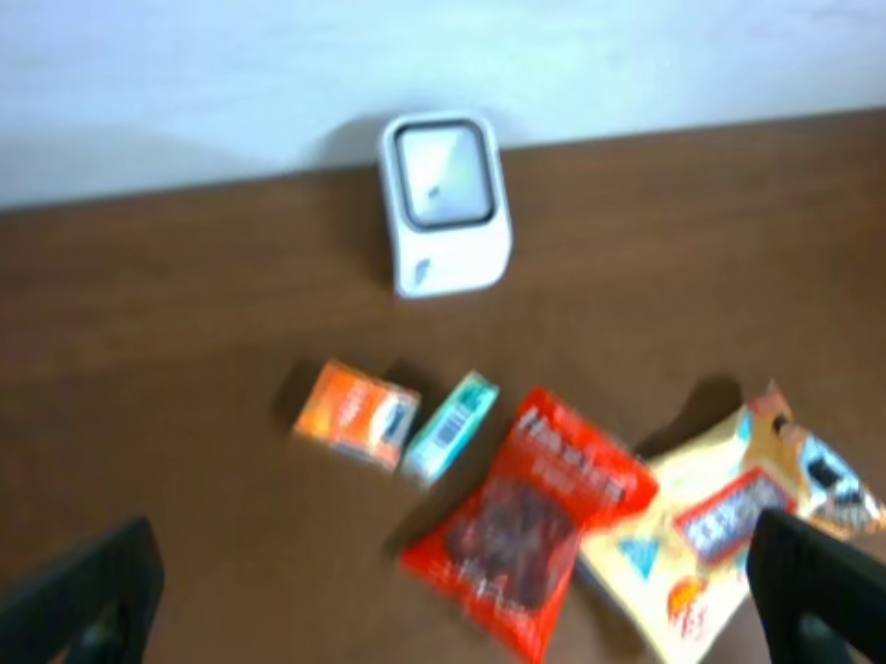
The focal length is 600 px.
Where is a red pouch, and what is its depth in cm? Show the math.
Pixel: (565, 482)
Edge pixels: (468, 611), (604, 436)
Apparent span = sqrt((604 - 468)^2 + (611 - 436)^2) = 222 px
Physical span ≈ 15.0 cm
Distance from the camera = focal length * physical span / apparent span = 600 * 15.0 / 222 = 40.5 cm
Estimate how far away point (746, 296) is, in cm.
54.7
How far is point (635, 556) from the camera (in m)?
0.410
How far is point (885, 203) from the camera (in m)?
0.620
